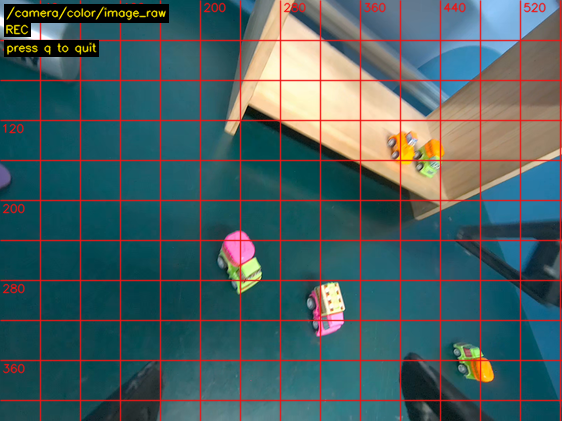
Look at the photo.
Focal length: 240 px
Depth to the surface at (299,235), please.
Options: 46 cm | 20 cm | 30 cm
30 cm
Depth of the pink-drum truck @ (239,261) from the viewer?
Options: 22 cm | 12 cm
22 cm
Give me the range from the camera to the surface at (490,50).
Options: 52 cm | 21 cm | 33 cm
52 cm
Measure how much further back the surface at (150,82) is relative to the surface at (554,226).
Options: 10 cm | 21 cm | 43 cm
10 cm
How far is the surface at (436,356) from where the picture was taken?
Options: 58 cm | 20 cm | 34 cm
34 cm
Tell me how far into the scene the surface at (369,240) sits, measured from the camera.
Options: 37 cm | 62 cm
37 cm
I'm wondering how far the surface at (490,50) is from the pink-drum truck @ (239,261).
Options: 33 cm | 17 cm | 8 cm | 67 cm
67 cm
